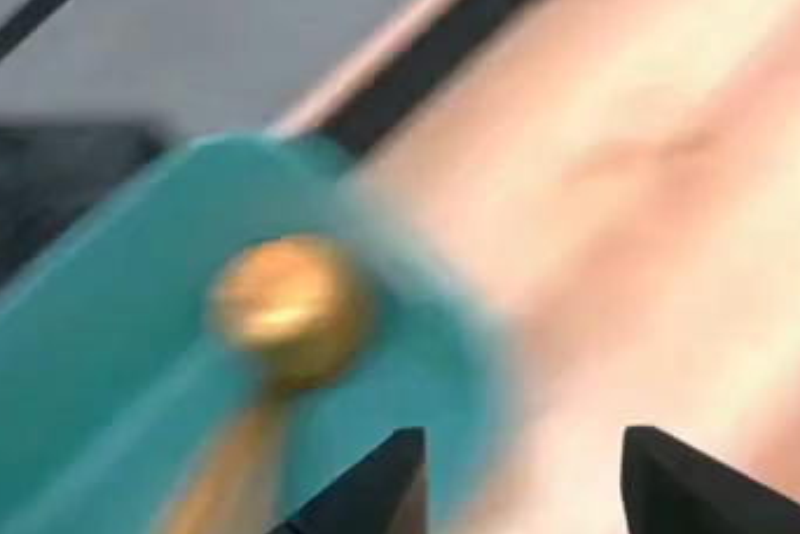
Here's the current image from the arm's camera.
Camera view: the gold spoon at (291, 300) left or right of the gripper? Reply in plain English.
Left for the gold spoon at (291, 300).
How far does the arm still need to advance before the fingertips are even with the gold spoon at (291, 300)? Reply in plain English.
That'd be 16.8 centimeters.
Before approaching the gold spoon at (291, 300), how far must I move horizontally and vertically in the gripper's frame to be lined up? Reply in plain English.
Move 7.1 centimeters to the left and 2.9 centimeters down.
